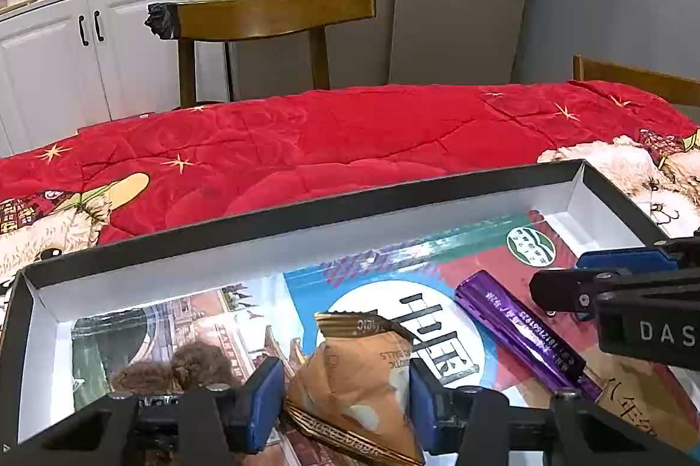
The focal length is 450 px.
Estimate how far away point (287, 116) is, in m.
0.34
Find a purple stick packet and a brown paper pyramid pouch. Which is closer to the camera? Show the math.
Purple stick packet: pixel (482, 296), depth ~ 19.4 cm
Brown paper pyramid pouch: pixel (347, 396), depth ~ 13.2 cm
Compare the depths: 13.2 < 19.4
Closer: brown paper pyramid pouch
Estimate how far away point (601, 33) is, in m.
1.00
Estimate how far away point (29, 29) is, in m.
1.05
